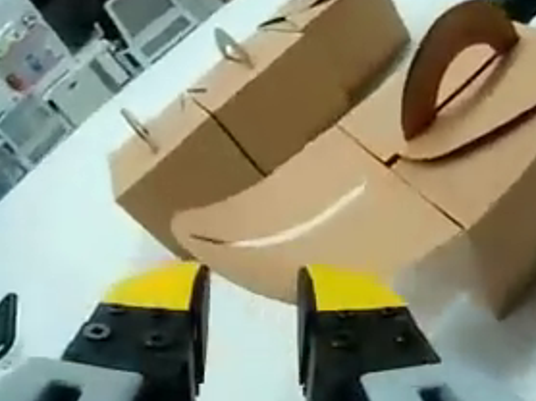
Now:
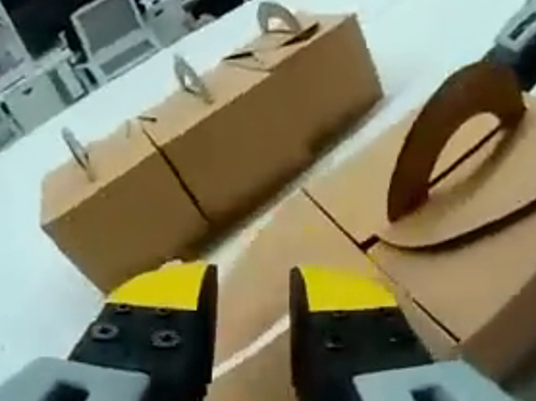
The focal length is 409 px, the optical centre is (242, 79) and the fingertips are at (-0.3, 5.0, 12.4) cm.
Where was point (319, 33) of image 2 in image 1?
out of view
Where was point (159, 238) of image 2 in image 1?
[218, 192]
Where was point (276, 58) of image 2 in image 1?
[306, 19]
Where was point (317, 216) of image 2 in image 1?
[348, 144]
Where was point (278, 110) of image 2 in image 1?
[314, 66]
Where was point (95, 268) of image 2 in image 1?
[166, 229]
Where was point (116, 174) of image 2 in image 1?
[176, 143]
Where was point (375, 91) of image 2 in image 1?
[402, 37]
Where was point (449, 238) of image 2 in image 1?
[455, 148]
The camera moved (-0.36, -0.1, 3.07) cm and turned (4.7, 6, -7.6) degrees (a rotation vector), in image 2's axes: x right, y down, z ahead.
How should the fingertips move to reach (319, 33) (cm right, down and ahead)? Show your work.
Same point in image 1: out of view, so can't triangulate
Depth ≈ 32.4 cm
Right of the camera = (x - centre x) * depth / focal length = (319 - 242) * 32.4 / 409 = 6.1 cm
Down from the camera = (y - centre y) * depth / focal length = (33 - 79) * 32.4 / 409 = -3.6 cm
From the fingertips = (right, down, depth) - fingertips = (6.1, -3.6, 32.4) - (-0.3, 5.0, 12.4) = (6.4, -8.6, 20.0) cm
If I closed now, would that point be between the fingertips? no
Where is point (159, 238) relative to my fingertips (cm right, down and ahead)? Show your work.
Same point in image 1: (218, 192)
Lens distortion: too large to triangulate
Depth ≈ 26.6 cm
Right of the camera ≈ -5.8 cm
Down from the camera ≈ 11.0 cm
From the fingertips = (right, down, depth) - fingertips = (-5.8, 11.0, 26.6) - (-0.3, 5.0, 12.4) = (-5.5, 6.0, 14.2) cm
If I closed now, would that point be between the fingertips? no
